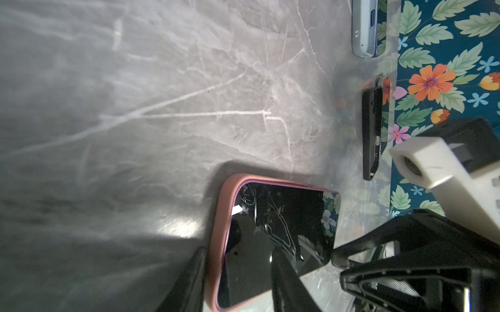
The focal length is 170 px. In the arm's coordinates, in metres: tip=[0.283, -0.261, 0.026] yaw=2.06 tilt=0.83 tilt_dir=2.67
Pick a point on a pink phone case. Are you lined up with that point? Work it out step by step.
Pink phone case: pixel (215, 243)
Where the gripper would land, going straight down: (233, 255)
Offset right in the image ≈ -0.008 m
Offset up in the image ≈ 0.008 m
Image right, in the arm's axes = (cos(yaw), sin(yaw)) = (cos(2.06), sin(2.06)) = (-0.470, 0.883)
Image up, in the arm's axes = (-sin(yaw), cos(yaw)) = (-0.883, -0.470)
Move = offset right × image right + offset up × image up = -0.008 × (-0.470, 0.883) + 0.008 × (-0.883, -0.470) = (-0.003, -0.011) m
Goal = tip + move = (0.283, -0.261) + (-0.003, -0.011) = (0.280, -0.272) m
Length of the move = √((-0.003)² + (-0.011)²) = 0.011 m
Lined up (within 0.02 m)? 0.011 < 0.02, so yes
